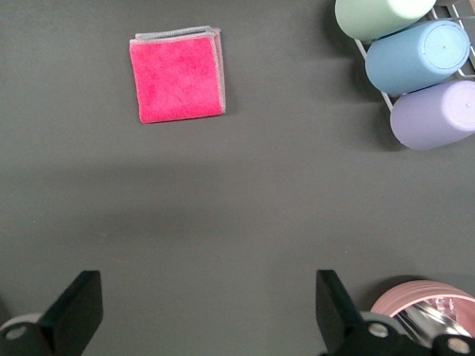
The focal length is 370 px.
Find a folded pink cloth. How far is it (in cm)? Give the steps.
Pixel: (179, 75)
Edges: (173, 30), (183, 120)
Size in pixels = √((183 − 173)² + (120 − 30)²) = 91 px
Real size ≈ 12.3 cm
Depth = focal length × real size / size in pixels = 370 × 12.3 / 91 = 50.0 cm
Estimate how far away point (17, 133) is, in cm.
54.6
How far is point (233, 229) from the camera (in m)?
0.569
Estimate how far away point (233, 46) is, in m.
0.508
